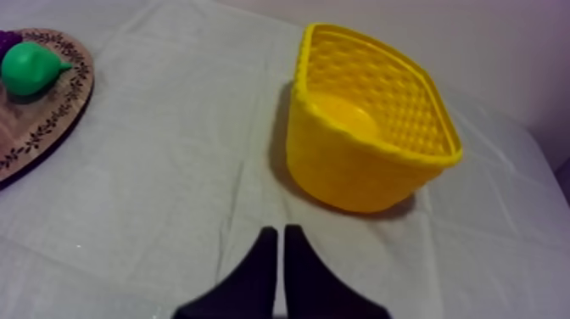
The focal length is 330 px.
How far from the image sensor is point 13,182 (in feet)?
0.739

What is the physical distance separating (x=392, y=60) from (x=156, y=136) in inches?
12.34

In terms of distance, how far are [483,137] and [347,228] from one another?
42.0 cm

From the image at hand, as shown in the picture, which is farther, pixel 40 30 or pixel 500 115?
pixel 500 115

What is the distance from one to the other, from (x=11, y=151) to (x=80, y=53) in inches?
6.48

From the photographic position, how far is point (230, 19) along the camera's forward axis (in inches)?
22.07

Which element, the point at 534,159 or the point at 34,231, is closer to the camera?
the point at 34,231

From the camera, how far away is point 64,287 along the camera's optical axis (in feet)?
0.633

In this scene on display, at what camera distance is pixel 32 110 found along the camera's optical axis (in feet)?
0.861

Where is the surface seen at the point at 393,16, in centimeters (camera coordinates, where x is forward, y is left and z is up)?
(57.4, -19.3, 27.9)

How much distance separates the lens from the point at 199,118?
14.62 inches

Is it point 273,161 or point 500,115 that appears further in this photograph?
point 500,115

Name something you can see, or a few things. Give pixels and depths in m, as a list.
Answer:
- basket (365, 119): 0.459 m

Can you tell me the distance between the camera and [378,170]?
0.919ft

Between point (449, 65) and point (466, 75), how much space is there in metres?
0.052

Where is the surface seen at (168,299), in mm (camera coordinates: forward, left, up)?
(222, 95, -106)

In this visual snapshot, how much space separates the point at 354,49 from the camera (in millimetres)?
417

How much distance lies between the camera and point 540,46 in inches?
22.07
